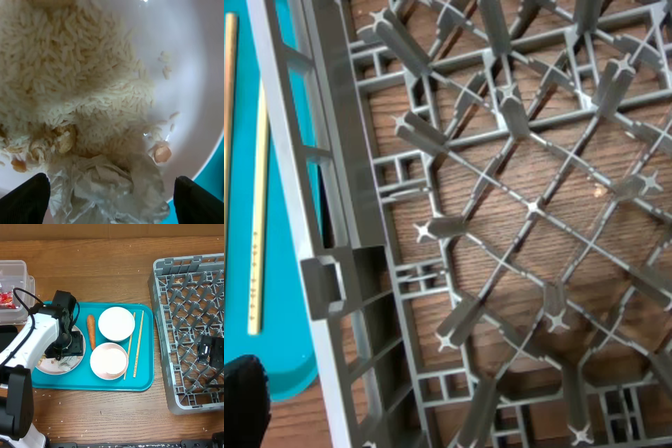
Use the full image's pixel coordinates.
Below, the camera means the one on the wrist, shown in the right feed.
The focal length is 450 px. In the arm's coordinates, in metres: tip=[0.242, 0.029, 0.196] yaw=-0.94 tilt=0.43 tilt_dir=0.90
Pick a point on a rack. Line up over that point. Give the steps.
Rack: at (598, 176)
Spot straight below the gripper: (519, 268)
Gap right in the image ≈ 0.048 m
Gap up in the image ≈ 0.057 m
Image right, in the arm's axes = (cos(yaw), sin(yaw)) = (cos(-0.94), sin(-0.94)) = (0.590, -0.808)
Image up, in the arm's axes = (-sin(yaw), cos(yaw)) = (0.808, 0.590)
Move = gap right * image right + gap up * image up = 0.048 * (0.590, -0.808) + 0.057 * (0.808, 0.590) = (0.074, -0.005) m
Target = tip + move = (0.242, 0.029) + (0.074, -0.005) = (0.316, 0.024) m
Distance to move = sqrt(0.074^2 + (-0.005)^2) = 0.074 m
Lined up to begin with (within 0.02 m)? 0.074 >= 0.02, so no
